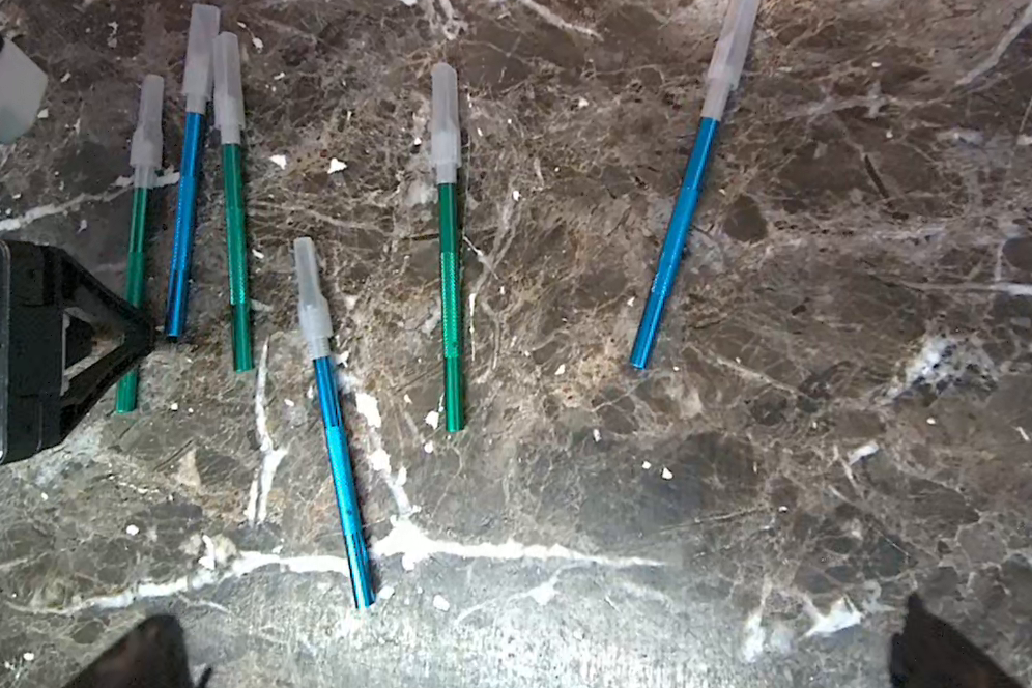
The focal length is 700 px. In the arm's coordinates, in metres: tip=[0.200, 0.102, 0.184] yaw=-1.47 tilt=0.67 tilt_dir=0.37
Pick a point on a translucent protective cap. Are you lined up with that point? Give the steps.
Translucent protective cap: pixel (318, 325)
Where the gripper would land if lowered straight down: (630, 479)
Gap right in the image ~ -0.128 m
Gap up in the image ~ 0.054 m
Image right, in the arm's axes = (cos(yaw), sin(yaw)) = (cos(-1.47), sin(-1.47)) = (0.101, -0.995)
Image up, in the arm's axes = (-sin(yaw), cos(yaw)) = (0.995, 0.101)
Move = gap right * image right + gap up * image up = -0.128 * (0.101, -0.995) + 0.054 * (0.995, 0.101) = (0.041, 0.133) m
Target = tip + move = (0.200, 0.102) + (0.041, 0.133) = (0.241, 0.235) m
Length of the move = sqrt(0.041**2 + 0.133**2) = 0.139 m
Lined up (within 0.02 m)? 0.139 >= 0.02, so no
